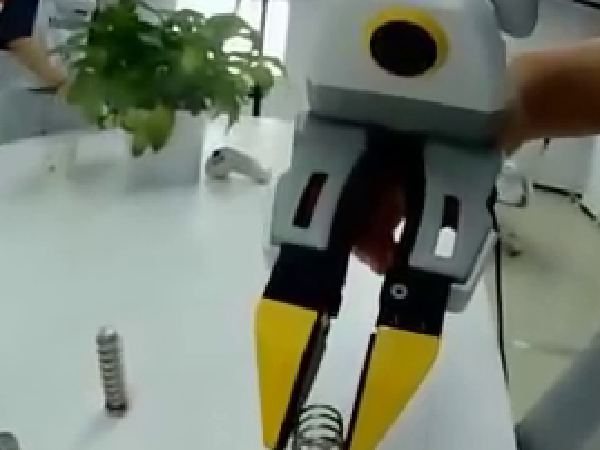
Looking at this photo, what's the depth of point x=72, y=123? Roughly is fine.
132 centimeters
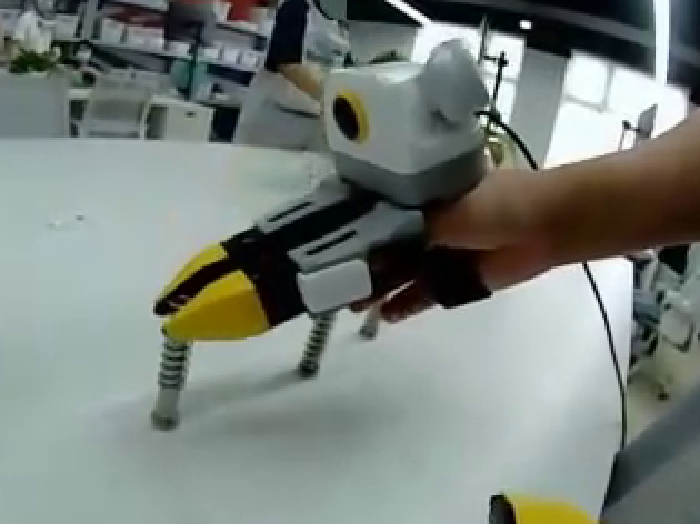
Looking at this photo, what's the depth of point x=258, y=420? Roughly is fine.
26 centimeters
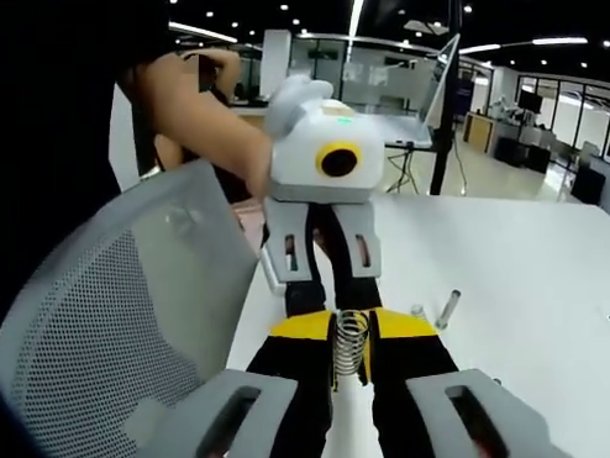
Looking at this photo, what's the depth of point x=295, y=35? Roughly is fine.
463 centimeters
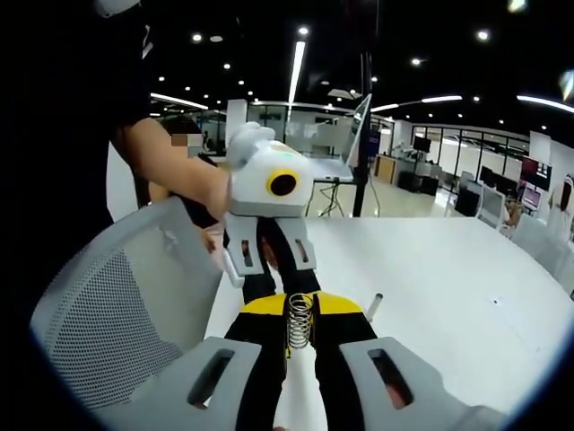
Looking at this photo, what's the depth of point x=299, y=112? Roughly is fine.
521 centimeters
